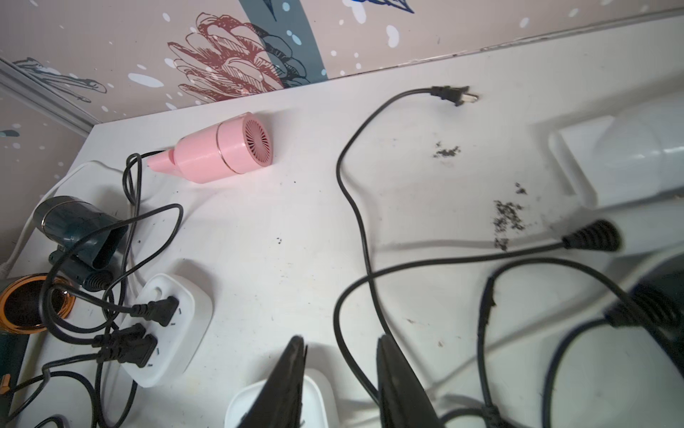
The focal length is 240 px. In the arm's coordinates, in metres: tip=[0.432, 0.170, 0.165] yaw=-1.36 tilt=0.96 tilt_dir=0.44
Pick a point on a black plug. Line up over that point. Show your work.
Black plug: pixel (457, 95)
Spot straight below the gripper: (392, 343)
Offset right in the picture ~ 0.101 m
Offset up in the picture ~ 0.245 m
Picture right, in the arm's axes = (cos(yaw), sin(yaw)) = (cos(-1.36), sin(-1.36)) = (0.209, -0.978)
Picture up, in the arm's axes = (-sin(yaw), cos(yaw)) = (0.978, 0.209)
Move = offset right * picture right + offset up * picture up = 0.101 * (0.209, -0.978) + 0.245 * (0.978, 0.209) = (0.261, -0.048) m
Target = tip + move = (0.432, 0.170) + (0.261, -0.048) = (0.693, 0.122) m
Length of the move = sqrt(0.261**2 + (-0.048)**2) = 0.265 m
Lined up before the move (within 0.02 m)? 0.265 >= 0.02, so no
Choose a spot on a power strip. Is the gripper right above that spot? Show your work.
Power strip: pixel (179, 337)
Spot straight below the gripper: (392, 343)
Offset right in the picture ~ -0.221 m
Offset up in the picture ~ 0.003 m
Picture right, in the arm's axes = (cos(yaw), sin(yaw)) = (cos(-1.36), sin(-1.36)) = (0.209, -0.978)
Picture up, in the arm's axes = (-sin(yaw), cos(yaw)) = (0.978, 0.209)
Move = offset right * picture right + offset up * picture up = -0.221 * (0.209, -0.978) + 0.003 * (0.978, 0.209) = (-0.043, 0.217) m
Target = tip + move = (0.432, 0.170) + (-0.043, 0.217) = (0.389, 0.387) m
Length of the move = sqrt((-0.043)**2 + 0.217**2) = 0.221 m
Lined up (within 0.02 m)? 0.221 >= 0.02, so no
